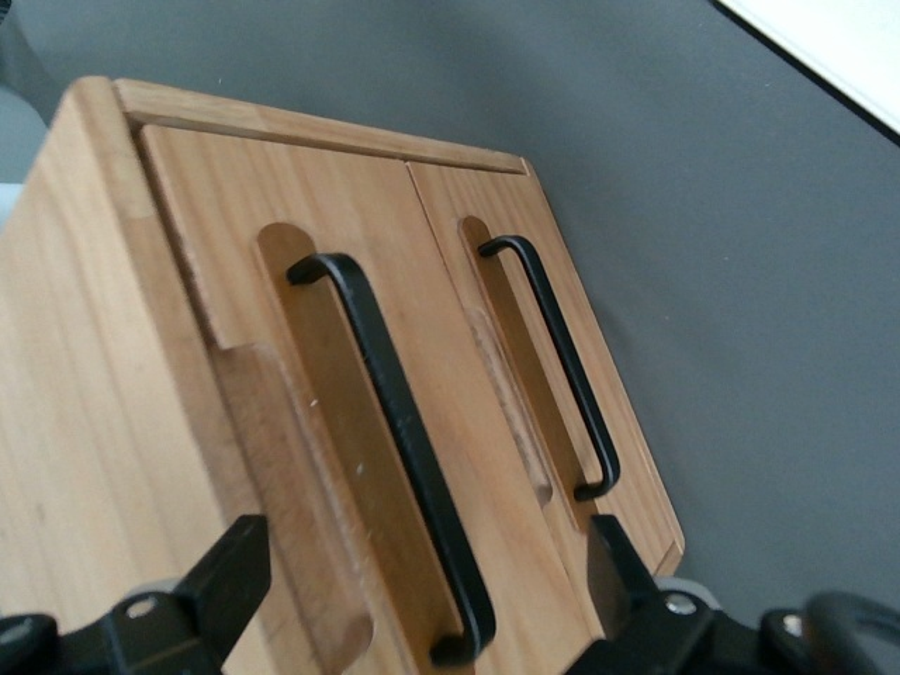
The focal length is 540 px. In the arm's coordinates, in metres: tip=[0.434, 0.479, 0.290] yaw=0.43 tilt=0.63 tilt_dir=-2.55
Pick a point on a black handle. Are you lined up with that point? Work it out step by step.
Black handle: at (601, 442)
Spot straight below the gripper: (688, 331)
Offset right in the image ≈ -0.014 m
Offset up in the image ≈ -0.043 m
Image right, in the arm's axes = (cos(yaw), sin(yaw)) = (cos(0.43), sin(0.43)) = (0.909, 0.417)
Image up, in the arm's axes = (-sin(yaw), cos(yaw)) = (-0.417, 0.909)
Move = offset right × image right + offset up × image up = -0.014 × (0.909, 0.417) + (-0.043) × (-0.417, 0.909) = (0.005, -0.045) m
New position = tip + move = (0.434, 0.479) + (0.005, -0.045) = (0.439, 0.434) m
Length of the move = √(0.005² + (-0.045)²) = 0.045 m
Lined up (within 0.02 m)? 0.045 ≥ 0.02, so no
